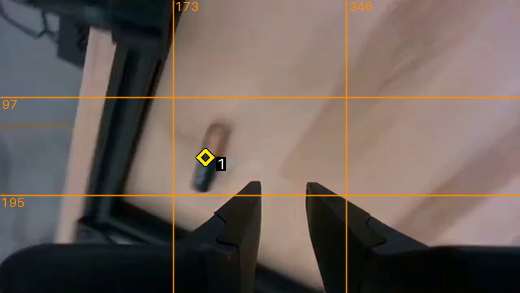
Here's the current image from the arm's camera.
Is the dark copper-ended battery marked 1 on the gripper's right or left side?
left
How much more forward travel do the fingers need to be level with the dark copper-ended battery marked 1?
approximately 7.2 centimeters
